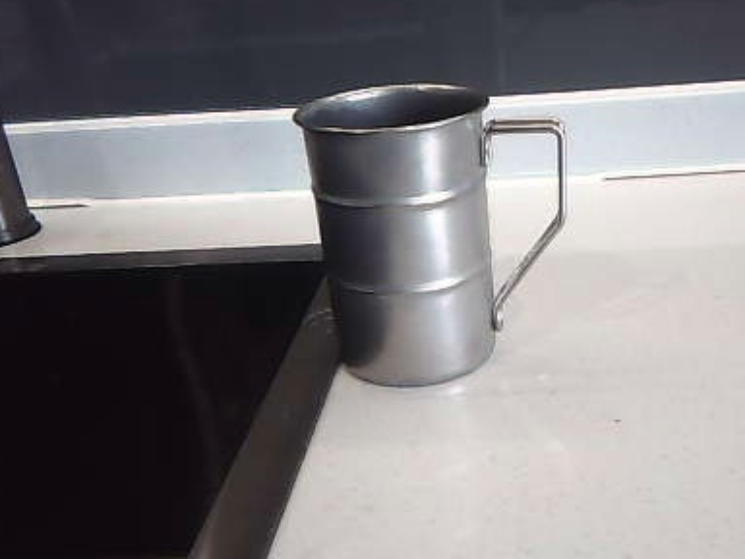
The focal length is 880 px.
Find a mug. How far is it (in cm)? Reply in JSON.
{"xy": [403, 238], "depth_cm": 32.3}
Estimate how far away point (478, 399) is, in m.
0.346
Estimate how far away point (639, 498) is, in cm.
28.4
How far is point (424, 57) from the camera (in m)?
0.582
